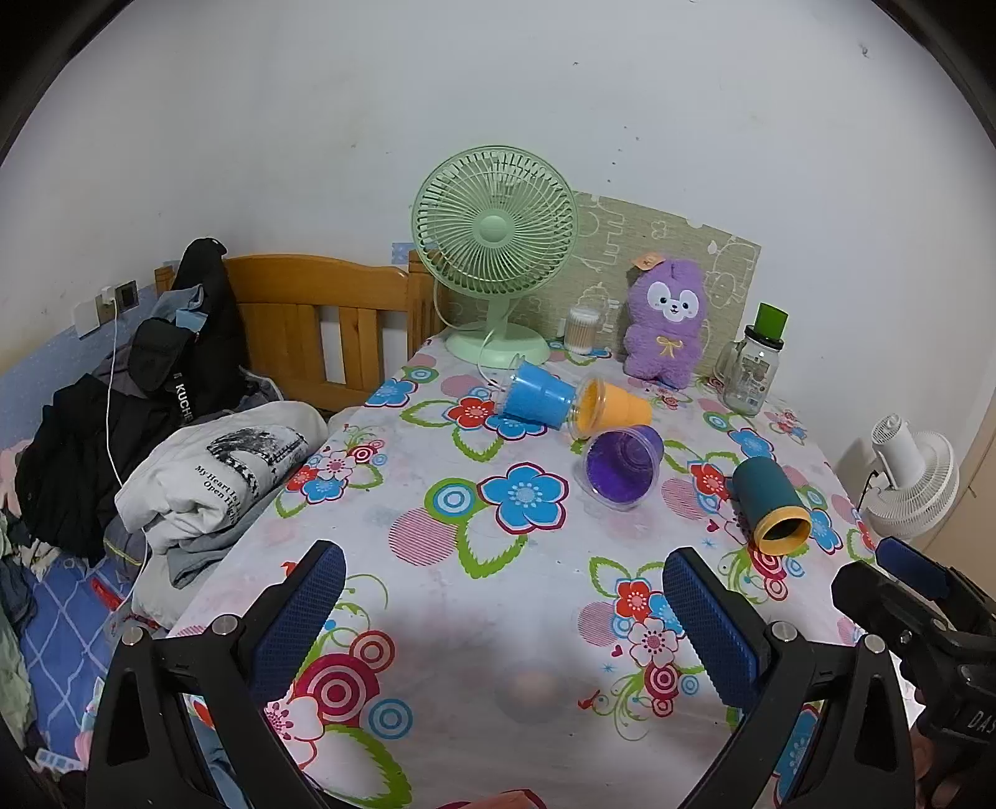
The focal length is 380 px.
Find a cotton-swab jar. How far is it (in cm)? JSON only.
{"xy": [582, 321], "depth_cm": 63.9}
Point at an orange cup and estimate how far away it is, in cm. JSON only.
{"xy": [603, 406], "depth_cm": 40.6}
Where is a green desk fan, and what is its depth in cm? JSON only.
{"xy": [492, 215], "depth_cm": 41.9}
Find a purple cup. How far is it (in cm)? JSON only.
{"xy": [620, 462], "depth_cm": 38.1}
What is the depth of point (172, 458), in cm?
39.8
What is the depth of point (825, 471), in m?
0.446
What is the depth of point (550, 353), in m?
0.658
